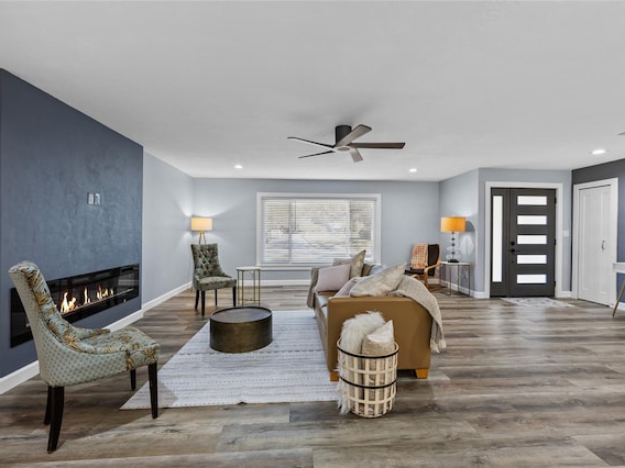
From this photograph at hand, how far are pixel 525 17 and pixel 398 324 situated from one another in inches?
87.3

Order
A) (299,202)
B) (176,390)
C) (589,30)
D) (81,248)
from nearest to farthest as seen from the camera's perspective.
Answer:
(589,30) < (176,390) < (81,248) < (299,202)

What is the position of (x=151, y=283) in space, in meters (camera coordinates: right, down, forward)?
(-2.60, 0.81, 5.29)

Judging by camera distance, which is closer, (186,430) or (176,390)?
(186,430)

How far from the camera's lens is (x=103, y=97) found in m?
3.03

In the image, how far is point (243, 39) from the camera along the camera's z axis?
6.72 feet

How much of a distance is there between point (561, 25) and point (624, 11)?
0.28 m

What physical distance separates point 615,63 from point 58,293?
498 centimetres

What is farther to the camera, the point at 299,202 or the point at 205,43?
the point at 299,202

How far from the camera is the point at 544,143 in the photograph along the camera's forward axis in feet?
14.1

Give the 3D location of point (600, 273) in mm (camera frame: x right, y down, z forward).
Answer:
(5113, 694, 5566)

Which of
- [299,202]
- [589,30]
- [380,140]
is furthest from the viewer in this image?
[299,202]

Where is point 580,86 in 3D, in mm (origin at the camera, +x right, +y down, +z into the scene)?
(2216, -1222, 2596)

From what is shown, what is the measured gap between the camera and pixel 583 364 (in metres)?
3.02

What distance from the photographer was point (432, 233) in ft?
25.6

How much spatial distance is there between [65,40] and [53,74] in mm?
680

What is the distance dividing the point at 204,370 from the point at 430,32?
3.15 meters

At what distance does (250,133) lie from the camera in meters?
4.02

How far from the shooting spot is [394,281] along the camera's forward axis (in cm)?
284

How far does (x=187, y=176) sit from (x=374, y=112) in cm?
507

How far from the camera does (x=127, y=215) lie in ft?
14.3

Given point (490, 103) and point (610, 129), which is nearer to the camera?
point (490, 103)

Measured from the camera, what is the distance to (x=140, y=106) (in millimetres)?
3216
